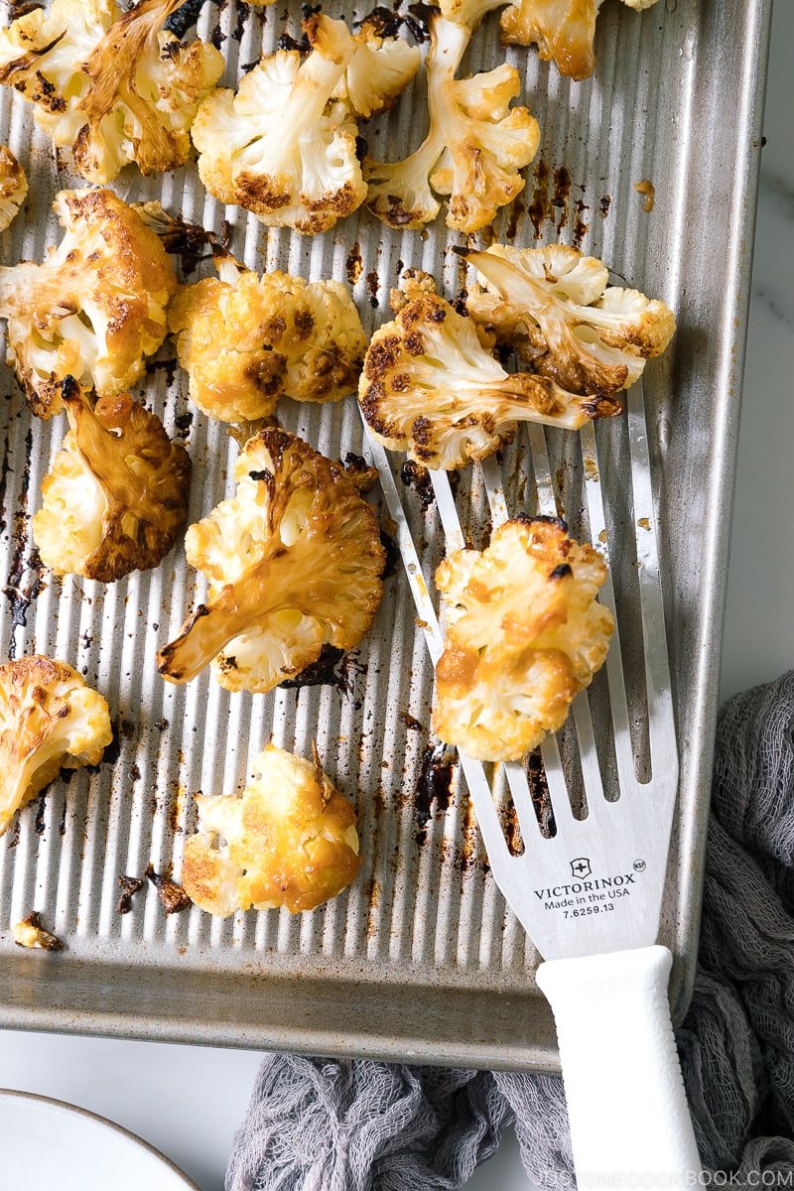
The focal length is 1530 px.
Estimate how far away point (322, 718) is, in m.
0.431
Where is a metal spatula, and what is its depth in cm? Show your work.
Position in the image: (591, 856)
Endpoints: (537, 427), (632, 1183)
Size in the image = √((632 - 537)² + (1183 - 427)²) = 762 px
Actual size ≈ 20.0 cm
Distance = focal length · actual size / size in the image = 1530 · 20.0 / 762 = 40.2 cm
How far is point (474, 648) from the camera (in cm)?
39.8
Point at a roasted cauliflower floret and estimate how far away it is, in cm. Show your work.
Position in the image: (454, 388)
Endpoints: (365, 364), (618, 412)
Size in the image = √((618 - 365)² + (412 - 364)²) = 258 px
Actual size ≈ 6.8 cm
Distance = focal length · actual size / size in the image = 1530 · 6.8 / 258 = 40.3 cm
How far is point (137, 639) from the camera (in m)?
0.435
